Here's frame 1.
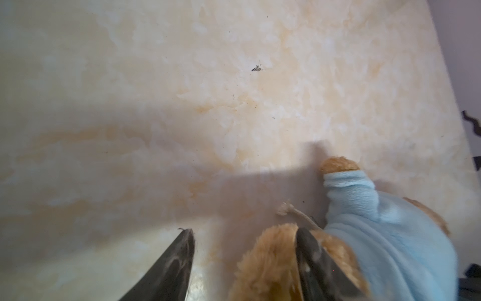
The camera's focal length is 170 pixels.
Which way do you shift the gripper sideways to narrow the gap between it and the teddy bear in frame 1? right
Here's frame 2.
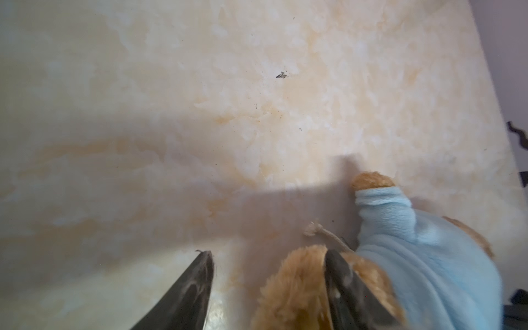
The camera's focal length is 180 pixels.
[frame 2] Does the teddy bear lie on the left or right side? right
